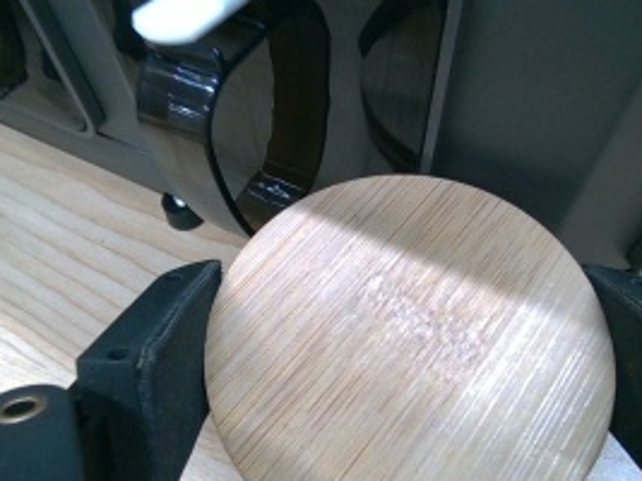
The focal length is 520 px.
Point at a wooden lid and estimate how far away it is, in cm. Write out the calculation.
Location: (409, 352)
Opposite edges: (207, 359), (611, 359)
Size in pixels = 611 − 207 = 404 px
Actual size ≈ 6.5 cm
Depth = focal length × actual size ÷ size in pixels = 520 × 6.5 ÷ 404 = 8.4 cm
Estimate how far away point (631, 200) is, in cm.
10.9
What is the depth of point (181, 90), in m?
0.090
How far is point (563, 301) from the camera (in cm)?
8.7
